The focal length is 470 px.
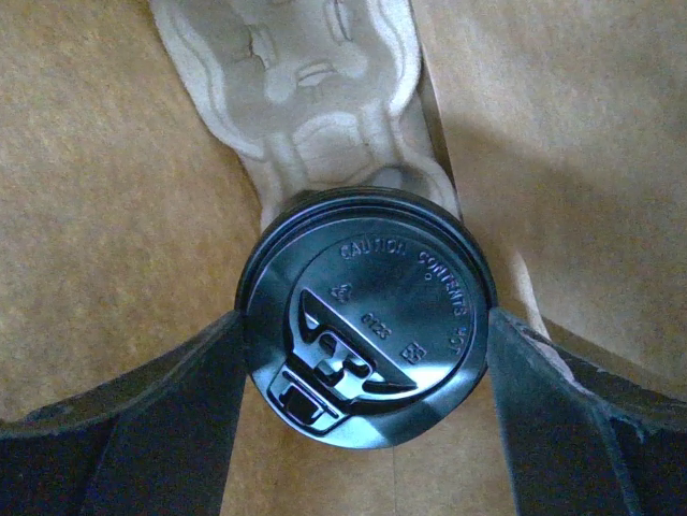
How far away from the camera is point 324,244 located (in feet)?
0.45

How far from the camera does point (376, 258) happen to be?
0.14 metres

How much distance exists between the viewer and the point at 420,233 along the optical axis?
13.2 cm

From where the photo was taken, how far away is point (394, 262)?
0.13 metres

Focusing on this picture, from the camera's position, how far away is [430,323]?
133mm

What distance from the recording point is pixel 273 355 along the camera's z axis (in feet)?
0.46

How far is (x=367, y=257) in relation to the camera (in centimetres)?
13.5
